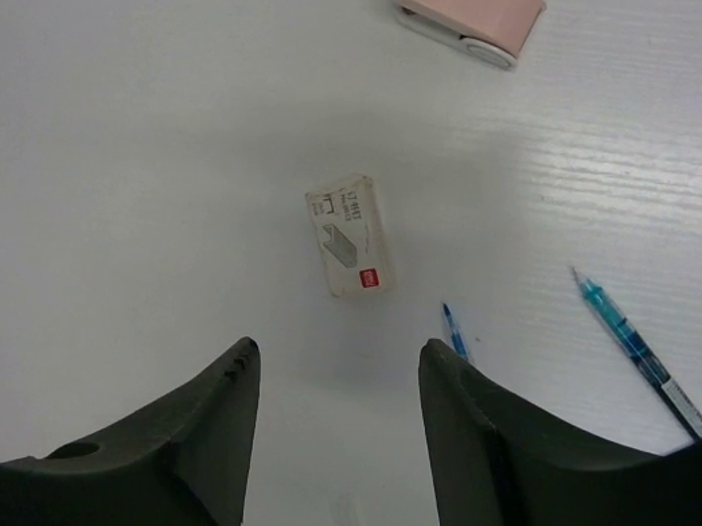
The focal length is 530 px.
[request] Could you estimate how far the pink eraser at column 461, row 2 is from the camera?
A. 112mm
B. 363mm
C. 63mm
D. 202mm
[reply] D
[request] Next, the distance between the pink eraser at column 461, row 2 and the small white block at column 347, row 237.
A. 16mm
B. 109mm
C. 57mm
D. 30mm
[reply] B
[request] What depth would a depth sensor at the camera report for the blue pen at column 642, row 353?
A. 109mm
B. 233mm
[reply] B
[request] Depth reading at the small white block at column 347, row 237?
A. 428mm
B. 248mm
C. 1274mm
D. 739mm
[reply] B
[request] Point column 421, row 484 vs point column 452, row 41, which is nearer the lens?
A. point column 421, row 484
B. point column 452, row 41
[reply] B
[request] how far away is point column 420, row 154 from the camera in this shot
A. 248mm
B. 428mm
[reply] A
